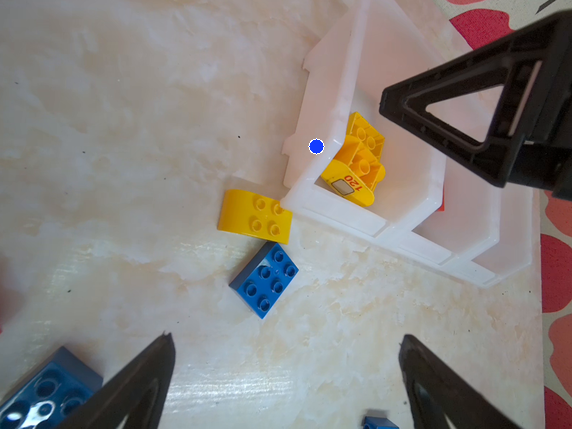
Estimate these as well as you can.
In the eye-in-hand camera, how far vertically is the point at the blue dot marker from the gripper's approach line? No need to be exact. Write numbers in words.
up five centimetres
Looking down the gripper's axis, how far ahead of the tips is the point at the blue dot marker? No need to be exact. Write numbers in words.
twelve centimetres
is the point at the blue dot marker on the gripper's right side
yep
